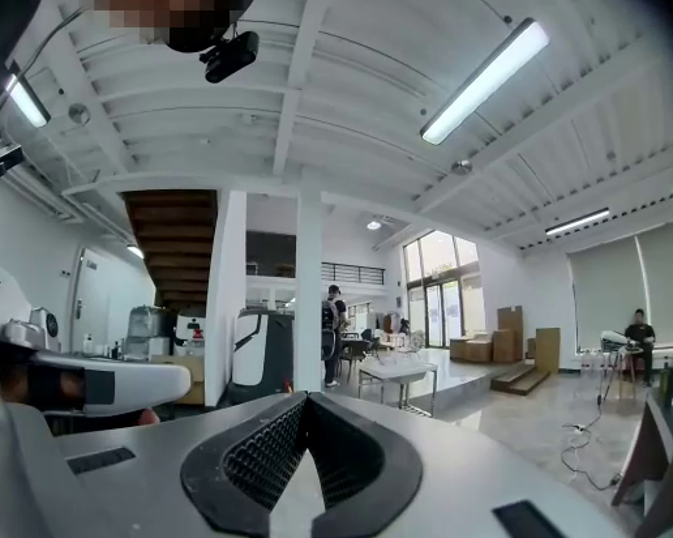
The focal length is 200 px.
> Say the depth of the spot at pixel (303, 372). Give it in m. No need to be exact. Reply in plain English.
I'd say 1.5 m.
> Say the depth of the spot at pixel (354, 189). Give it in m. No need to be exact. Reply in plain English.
I'd say 2.3 m.
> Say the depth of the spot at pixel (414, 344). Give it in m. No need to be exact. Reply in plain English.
I'd say 3.2 m.
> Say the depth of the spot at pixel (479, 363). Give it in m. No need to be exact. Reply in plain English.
I'd say 3.6 m.
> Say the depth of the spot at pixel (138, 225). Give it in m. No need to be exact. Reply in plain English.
I'd say 1.9 m.
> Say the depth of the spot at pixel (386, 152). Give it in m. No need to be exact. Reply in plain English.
I'd say 1.9 m.
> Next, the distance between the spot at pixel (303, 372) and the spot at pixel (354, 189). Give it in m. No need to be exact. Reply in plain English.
~2.0 m
